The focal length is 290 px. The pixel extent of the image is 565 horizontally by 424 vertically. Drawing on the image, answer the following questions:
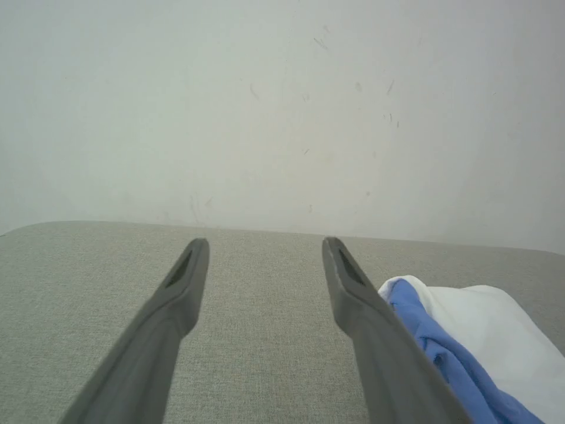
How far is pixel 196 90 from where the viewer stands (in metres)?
0.52

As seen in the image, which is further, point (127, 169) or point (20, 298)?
point (127, 169)

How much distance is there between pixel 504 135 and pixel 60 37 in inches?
34.47

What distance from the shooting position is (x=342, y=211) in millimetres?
664

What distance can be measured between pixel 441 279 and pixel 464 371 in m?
0.20

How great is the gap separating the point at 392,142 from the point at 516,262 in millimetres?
301

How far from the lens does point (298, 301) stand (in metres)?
0.33

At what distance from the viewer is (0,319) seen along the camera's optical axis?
26.4 cm

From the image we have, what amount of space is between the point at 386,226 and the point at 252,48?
48.0cm

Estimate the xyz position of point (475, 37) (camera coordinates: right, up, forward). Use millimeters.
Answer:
(353, 319, 511)

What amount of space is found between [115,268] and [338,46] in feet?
1.65

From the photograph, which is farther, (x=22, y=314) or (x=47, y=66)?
(x=47, y=66)

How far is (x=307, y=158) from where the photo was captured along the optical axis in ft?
1.97

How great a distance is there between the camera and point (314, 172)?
2.019 ft

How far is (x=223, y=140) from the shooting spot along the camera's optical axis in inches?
22.50

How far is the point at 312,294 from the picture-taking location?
341 mm

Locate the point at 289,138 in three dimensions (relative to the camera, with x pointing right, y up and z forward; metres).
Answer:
(0.013, 0.147, 0.578)

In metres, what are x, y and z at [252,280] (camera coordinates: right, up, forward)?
(-0.038, -0.084, 0.359)

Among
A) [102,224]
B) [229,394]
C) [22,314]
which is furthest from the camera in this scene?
[102,224]

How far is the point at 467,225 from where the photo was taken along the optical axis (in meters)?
0.70

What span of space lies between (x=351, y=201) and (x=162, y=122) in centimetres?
42.7

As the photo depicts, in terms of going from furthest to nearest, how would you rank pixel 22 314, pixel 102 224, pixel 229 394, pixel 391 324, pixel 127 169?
pixel 127 169 → pixel 102 224 → pixel 22 314 → pixel 229 394 → pixel 391 324

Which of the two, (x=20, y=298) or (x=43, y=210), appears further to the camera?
(x=43, y=210)
